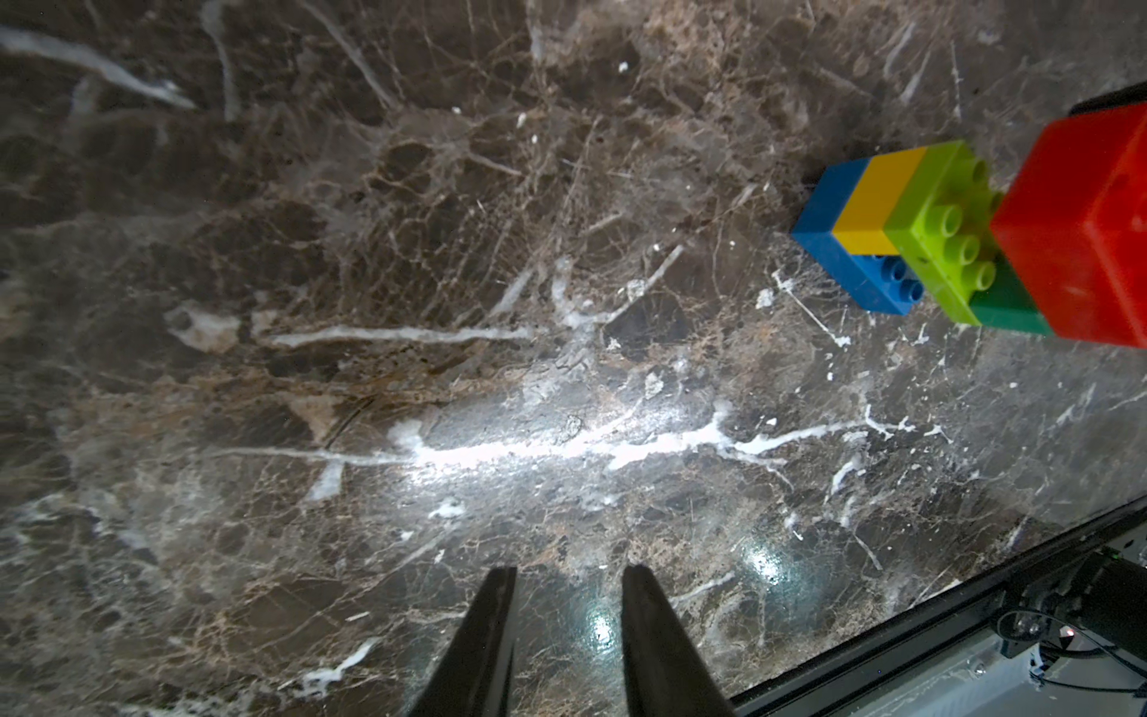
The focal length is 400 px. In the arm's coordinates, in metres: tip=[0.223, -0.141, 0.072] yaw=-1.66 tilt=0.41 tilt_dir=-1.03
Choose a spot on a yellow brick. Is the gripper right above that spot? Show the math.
Yellow brick: at (858, 230)
Where the gripper would land: (512, 458)
Offset right in the picture ~ 0.126 m
Offset up in the picture ~ 0.080 m
Picture right, in the arm's axes = (cos(yaw), sin(yaw)) = (cos(-1.66), sin(-1.66)) = (-0.089, -0.996)
Picture up, in the arm's axes = (-sin(yaw), cos(yaw)) = (0.996, -0.089)
Move = offset right * picture right + offset up * picture up = 0.126 * (-0.089, -0.996) + 0.080 * (0.996, -0.089) = (0.068, -0.133) m
Target = tip + move = (0.223, -0.141) + (0.068, -0.133) = (0.291, -0.274) m
Length of the move = sqrt(0.068**2 + (-0.133)**2) = 0.149 m
Lined up (within 0.02 m)? 0.149 >= 0.02, so no
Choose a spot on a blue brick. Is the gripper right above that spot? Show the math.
Blue brick: at (878, 279)
Where the gripper would land: (512, 458)
Offset right in the picture ~ 0.155 m
Offset up in the picture ~ 0.061 m
Picture right, in the arm's axes = (cos(yaw), sin(yaw)) = (cos(-1.66), sin(-1.66)) = (-0.089, -0.996)
Picture up, in the arm's axes = (-sin(yaw), cos(yaw)) = (0.996, -0.089)
Move = offset right * picture right + offset up * picture up = 0.155 * (-0.089, -0.996) + 0.061 * (0.996, -0.089) = (0.047, -0.160) m
Target = tip + move = (0.223, -0.141) + (0.047, -0.160) = (0.270, -0.301) m
Length of the move = sqrt(0.047**2 + (-0.160)**2) = 0.167 m
Lined up (within 0.02 m)? 0.167 >= 0.02, so no
